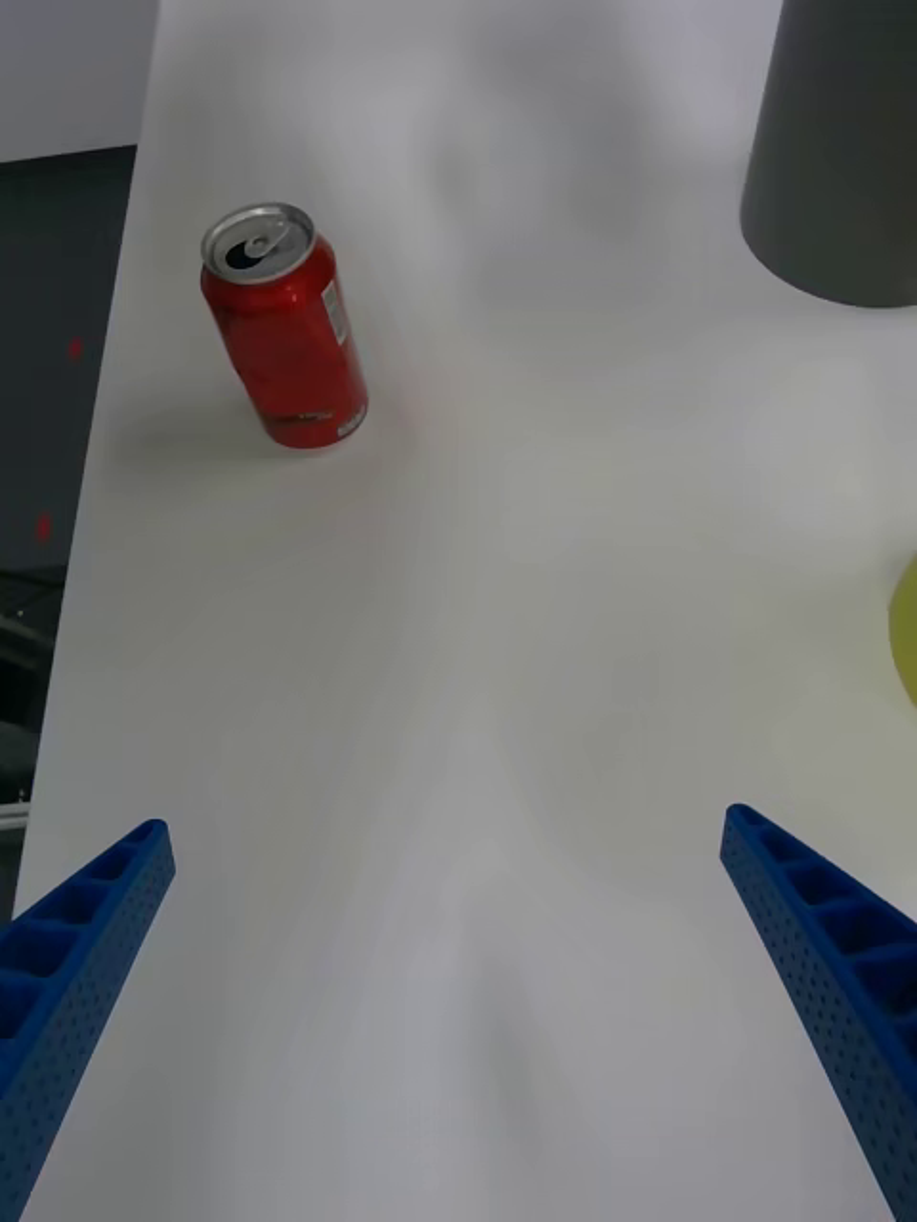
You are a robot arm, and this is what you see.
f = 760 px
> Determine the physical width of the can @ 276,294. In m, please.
approximately 0.061 metres
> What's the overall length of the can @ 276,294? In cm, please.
approximately 12.4 centimetres
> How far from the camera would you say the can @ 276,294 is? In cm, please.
approximately 34.1 centimetres
